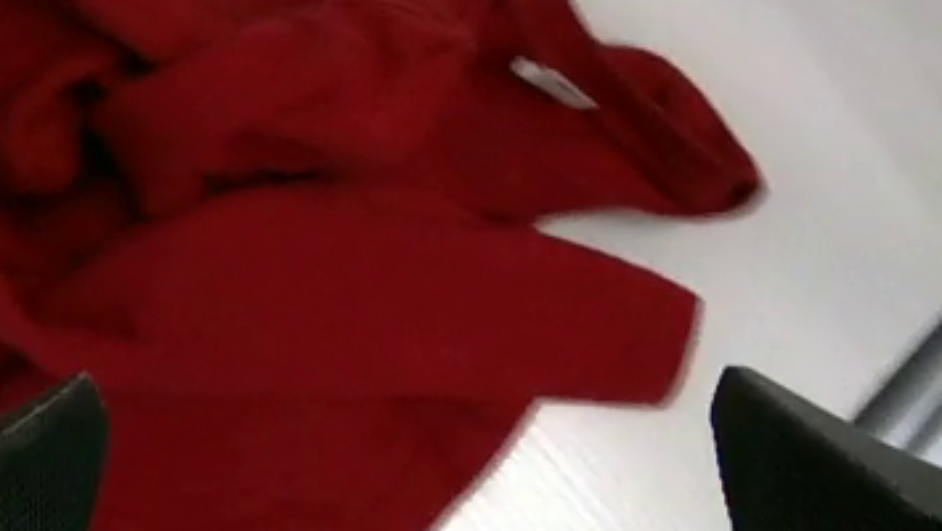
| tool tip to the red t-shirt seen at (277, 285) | 177 mm. |
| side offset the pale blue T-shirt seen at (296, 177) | No pale blue T-shirt visible. |
